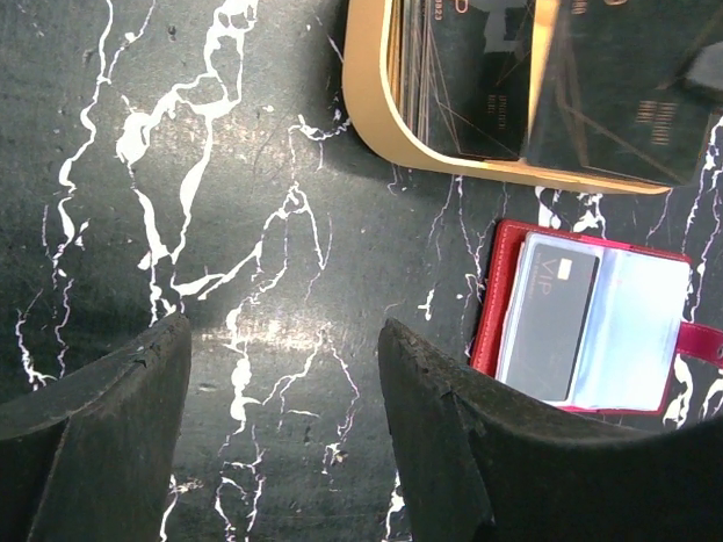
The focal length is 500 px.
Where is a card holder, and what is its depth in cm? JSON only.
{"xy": [626, 333], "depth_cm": 29.5}
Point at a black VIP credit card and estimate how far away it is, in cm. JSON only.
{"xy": [557, 287], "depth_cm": 27.2}
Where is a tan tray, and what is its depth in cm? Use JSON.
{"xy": [383, 130], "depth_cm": 20.1}
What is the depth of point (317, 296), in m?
0.234
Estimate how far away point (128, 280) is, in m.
0.204
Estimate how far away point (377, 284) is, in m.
0.245
